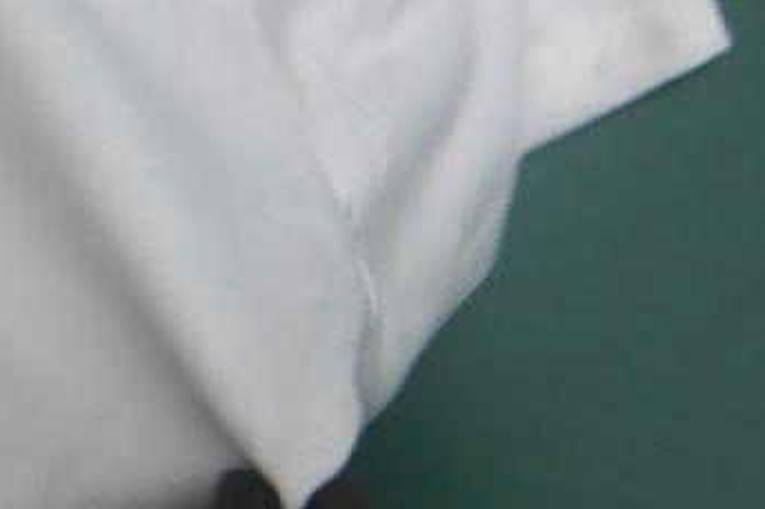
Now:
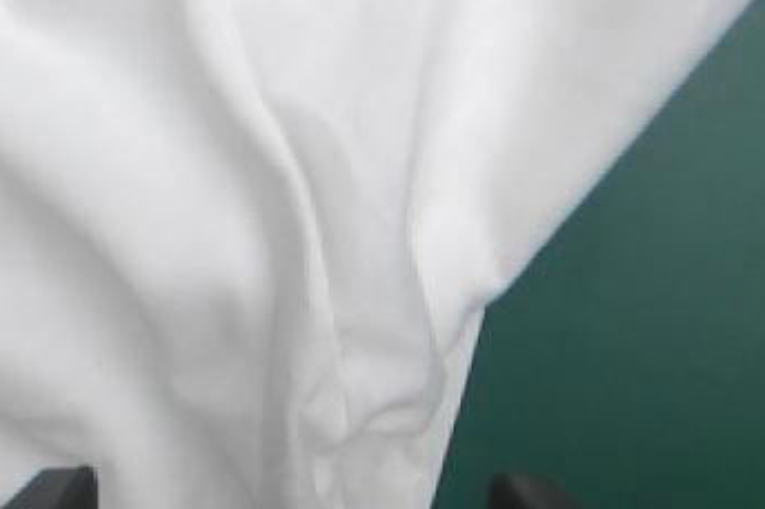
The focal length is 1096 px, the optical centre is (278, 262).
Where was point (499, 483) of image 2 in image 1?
on the gripper
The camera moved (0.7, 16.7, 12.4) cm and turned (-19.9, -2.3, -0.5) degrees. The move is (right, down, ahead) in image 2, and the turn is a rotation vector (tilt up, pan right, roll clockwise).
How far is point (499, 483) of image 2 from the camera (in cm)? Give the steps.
Match in image 1: it moves with the camera, so can't triangulate
Depth by eye ≈ 11.6 cm
